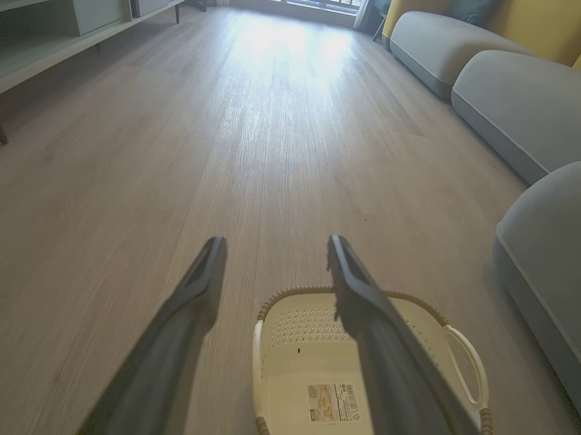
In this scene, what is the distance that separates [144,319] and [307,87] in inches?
55.92

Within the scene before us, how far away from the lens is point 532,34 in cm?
170.4

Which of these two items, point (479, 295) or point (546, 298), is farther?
point (479, 295)

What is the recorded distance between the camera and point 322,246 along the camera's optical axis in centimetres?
75.3

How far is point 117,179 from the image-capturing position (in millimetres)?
822

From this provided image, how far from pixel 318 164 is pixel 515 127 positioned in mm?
836

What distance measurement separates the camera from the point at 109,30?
1.236 m

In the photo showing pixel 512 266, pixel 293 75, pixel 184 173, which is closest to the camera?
pixel 512 266

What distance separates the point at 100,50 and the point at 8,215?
132.1 cm

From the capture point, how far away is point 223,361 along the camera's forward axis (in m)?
0.519

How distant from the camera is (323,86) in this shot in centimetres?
164.2

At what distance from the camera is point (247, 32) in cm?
232.3

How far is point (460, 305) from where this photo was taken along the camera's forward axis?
0.685 metres

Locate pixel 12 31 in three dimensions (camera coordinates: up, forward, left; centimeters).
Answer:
(71.7, 104.4, 107.1)

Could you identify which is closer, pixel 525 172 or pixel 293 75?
pixel 525 172

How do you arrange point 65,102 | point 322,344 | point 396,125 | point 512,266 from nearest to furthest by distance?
point 322,344 < point 512,266 < point 65,102 < point 396,125

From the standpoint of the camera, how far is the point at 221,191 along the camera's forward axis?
85.1cm

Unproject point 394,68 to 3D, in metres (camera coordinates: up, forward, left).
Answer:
(1.113, 2.168, -0.769)

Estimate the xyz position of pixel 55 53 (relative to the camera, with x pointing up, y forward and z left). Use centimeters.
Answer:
(56.5, 95.6, 80.6)

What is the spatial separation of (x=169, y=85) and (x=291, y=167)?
2.627ft

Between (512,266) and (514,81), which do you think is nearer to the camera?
(512,266)

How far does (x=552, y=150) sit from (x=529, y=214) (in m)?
0.610

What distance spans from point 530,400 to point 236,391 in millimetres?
542
